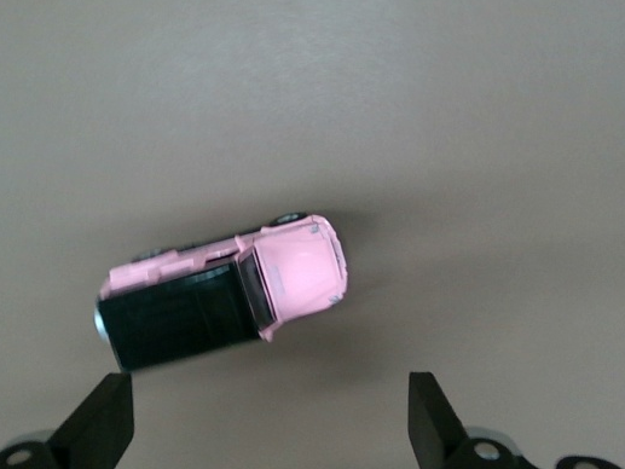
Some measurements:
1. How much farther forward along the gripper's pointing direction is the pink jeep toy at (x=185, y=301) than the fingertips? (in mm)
61 mm
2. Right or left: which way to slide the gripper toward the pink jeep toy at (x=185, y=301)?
left
